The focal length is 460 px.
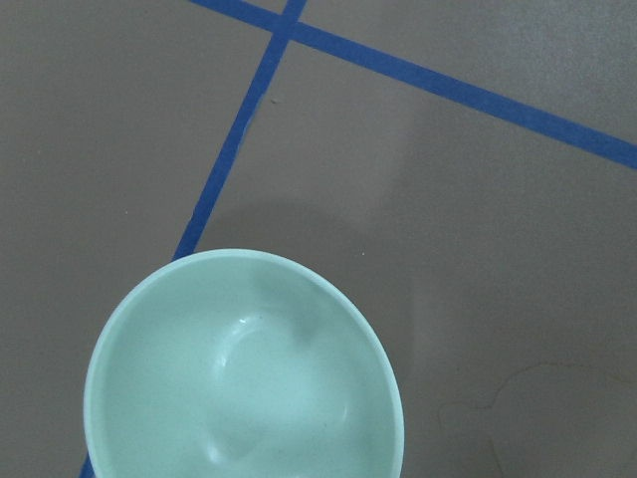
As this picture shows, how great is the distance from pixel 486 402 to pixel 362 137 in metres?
0.141

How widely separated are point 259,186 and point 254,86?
54 millimetres

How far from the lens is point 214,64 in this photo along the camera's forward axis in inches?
9.89

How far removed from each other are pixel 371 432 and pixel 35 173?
0.792ft

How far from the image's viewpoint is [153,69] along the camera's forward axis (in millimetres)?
259

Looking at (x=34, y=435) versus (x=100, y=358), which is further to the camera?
(x=34, y=435)

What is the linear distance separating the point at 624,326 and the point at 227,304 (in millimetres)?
182

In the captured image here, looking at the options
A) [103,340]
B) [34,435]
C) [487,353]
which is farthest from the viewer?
[34,435]

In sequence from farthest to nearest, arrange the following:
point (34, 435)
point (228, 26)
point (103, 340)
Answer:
1. point (34, 435)
2. point (228, 26)
3. point (103, 340)

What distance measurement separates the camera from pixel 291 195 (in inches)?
9.44

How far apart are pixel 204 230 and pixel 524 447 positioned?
19.1cm

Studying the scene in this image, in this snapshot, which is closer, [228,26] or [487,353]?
[487,353]

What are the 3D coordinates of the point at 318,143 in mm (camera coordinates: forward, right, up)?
(237, 0, 48)

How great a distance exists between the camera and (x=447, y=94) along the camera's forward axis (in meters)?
0.224

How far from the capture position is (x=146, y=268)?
10.12 inches

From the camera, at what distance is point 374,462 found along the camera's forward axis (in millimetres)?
188

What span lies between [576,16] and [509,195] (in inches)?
3.47

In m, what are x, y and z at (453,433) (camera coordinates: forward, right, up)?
(0.219, 0.064, -0.094)

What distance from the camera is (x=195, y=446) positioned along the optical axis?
0.224 meters

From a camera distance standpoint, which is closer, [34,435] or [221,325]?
[221,325]

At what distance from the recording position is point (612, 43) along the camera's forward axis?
0.682 feet

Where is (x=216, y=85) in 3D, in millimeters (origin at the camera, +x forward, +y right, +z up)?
(251, -56, 83)

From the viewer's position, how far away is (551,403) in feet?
0.689
